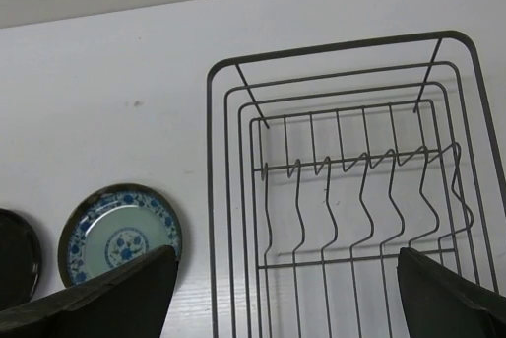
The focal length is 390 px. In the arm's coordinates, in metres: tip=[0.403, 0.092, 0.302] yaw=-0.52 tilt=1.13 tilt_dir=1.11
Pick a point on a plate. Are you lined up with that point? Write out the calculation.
Plate: at (121, 221)
Spot straight below the gripper: (329, 288)
Gap right in the image ≈ -0.249 m
Gap up in the image ≈ 0.078 m
Image right, in the arm's axes = (cos(yaw), sin(yaw)) = (cos(-0.52), sin(-0.52)) = (0.868, -0.497)
Image up, in the arm's axes = (-sin(yaw), cos(yaw)) = (0.497, 0.868)
Move = gap right * image right + gap up * image up = -0.249 * (0.868, -0.497) + 0.078 * (0.497, 0.868) = (-0.177, 0.191) m
Target = tip + move = (0.403, 0.092) + (-0.177, 0.191) = (0.226, 0.283) m
Distance to move = sqrt((-0.177)^2 + 0.191^2) = 0.260 m
Lined up (within 0.02 m)? 0.260 >= 0.02, so no
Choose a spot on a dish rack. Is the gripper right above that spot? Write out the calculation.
Dish rack: at (353, 150)
Spot straight below the gripper: (329, 288)
Gap right in the image ≈ 0.030 m
Gap up in the image ≈ 0.157 m
Image right, in the arm's axes = (cos(yaw), sin(yaw)) = (cos(-0.52), sin(-0.52)) = (0.868, -0.497)
Image up, in the arm's axes = (-sin(yaw), cos(yaw)) = (0.497, 0.868)
Move = gap right * image right + gap up * image up = 0.030 * (0.868, -0.497) + 0.157 * (0.497, 0.868) = (0.104, 0.121) m
Target = tip + move = (0.403, 0.092) + (0.104, 0.121) = (0.507, 0.213) m
Distance to move = sqrt(0.104^2 + 0.121^2) = 0.160 m
Lined up (within 0.02 m)? 0.160 >= 0.02, so no
